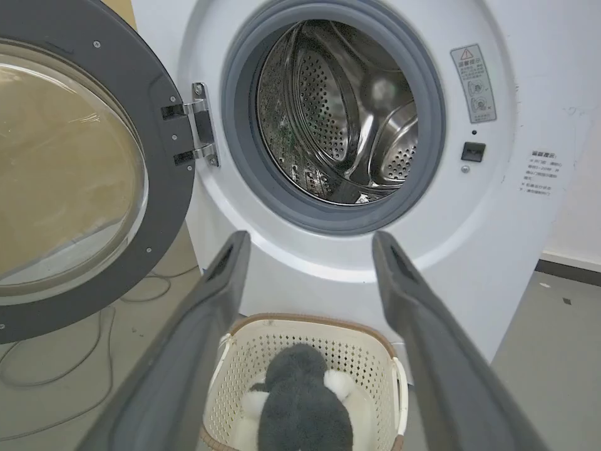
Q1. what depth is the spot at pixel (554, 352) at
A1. It's about 64.1 cm away.

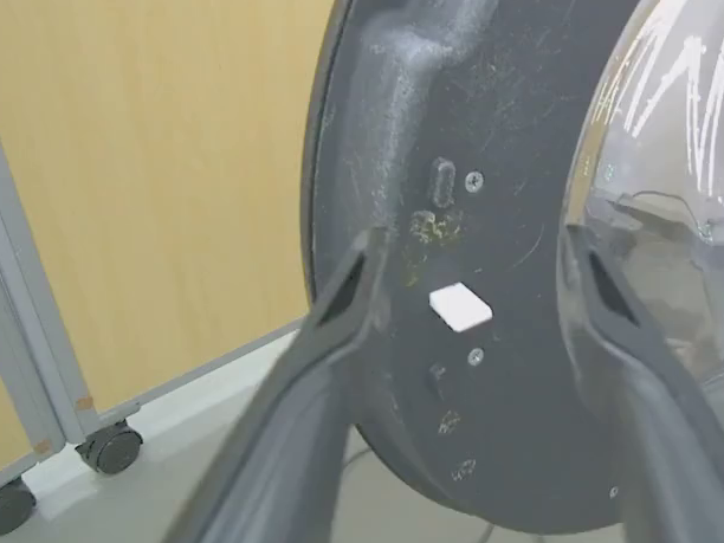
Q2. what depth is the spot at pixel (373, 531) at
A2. It's about 70.1 cm away.

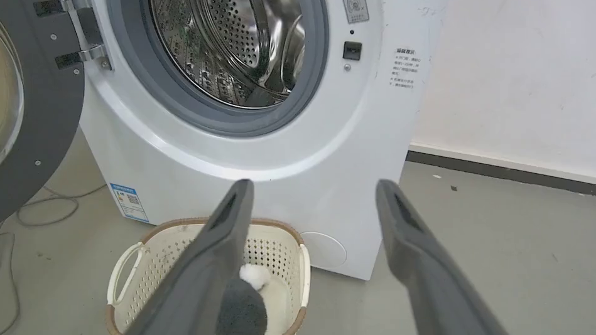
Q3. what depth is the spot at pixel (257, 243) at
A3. It's about 61.4 cm away.

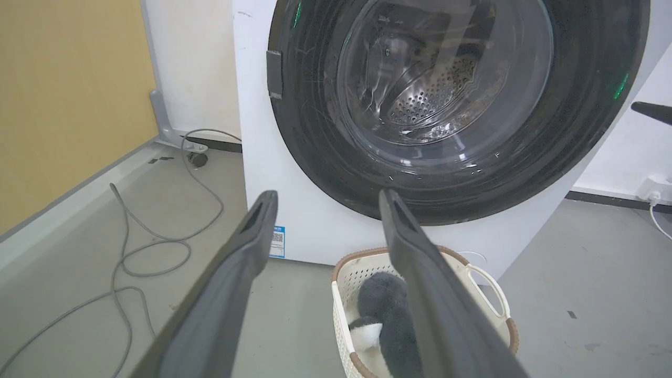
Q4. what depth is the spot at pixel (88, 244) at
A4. It's about 64.7 cm away.

